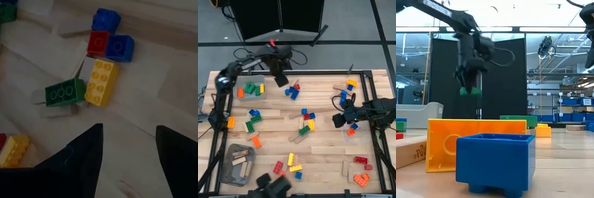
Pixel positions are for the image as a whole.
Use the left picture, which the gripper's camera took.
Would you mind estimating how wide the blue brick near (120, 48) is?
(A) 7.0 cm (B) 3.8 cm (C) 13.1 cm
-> B
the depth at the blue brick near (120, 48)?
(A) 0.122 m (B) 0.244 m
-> B
